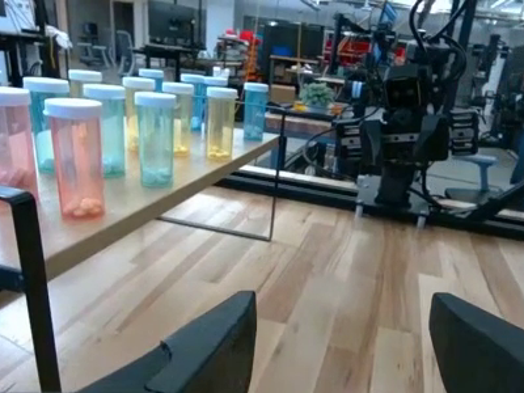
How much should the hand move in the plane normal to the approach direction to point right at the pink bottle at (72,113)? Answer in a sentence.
It's 0.128 metres left and 0.043 metres up in the gripper's frame.

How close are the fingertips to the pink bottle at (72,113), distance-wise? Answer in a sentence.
I'd put it at 0.178 metres.

